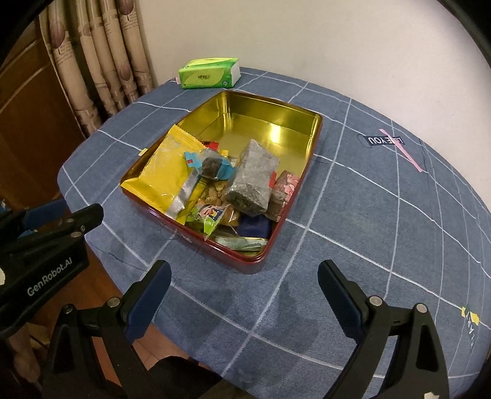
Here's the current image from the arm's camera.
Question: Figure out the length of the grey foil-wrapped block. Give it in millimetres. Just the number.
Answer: 61

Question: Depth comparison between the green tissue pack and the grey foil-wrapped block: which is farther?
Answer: green tissue pack

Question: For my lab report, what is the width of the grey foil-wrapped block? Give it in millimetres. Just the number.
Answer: 32

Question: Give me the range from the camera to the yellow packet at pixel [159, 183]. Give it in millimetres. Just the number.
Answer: 158

